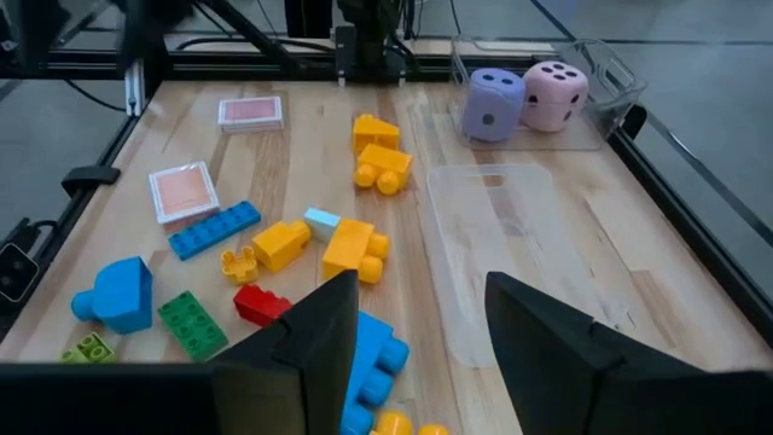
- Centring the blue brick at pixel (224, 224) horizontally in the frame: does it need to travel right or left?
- Right
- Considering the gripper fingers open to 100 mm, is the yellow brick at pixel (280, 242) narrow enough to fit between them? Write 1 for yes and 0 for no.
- 1
